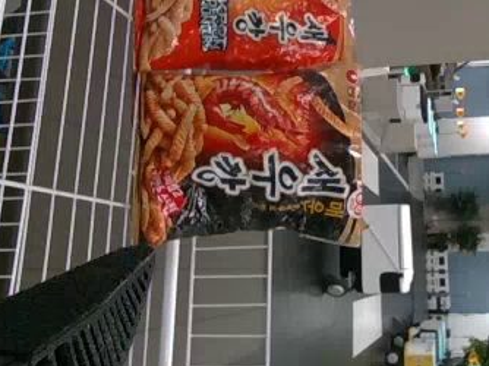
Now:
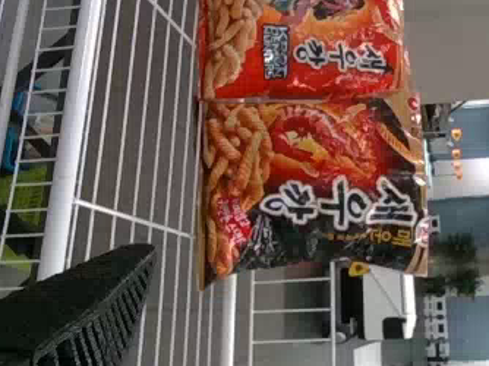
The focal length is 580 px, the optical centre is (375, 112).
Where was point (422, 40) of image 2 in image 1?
out of view
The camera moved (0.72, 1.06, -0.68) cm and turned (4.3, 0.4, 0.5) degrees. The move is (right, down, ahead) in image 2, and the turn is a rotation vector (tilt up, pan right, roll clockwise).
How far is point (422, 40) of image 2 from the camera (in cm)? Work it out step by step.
In image 1: out of view, so can't triangulate
Estimated depth ≈ 187.0 cm
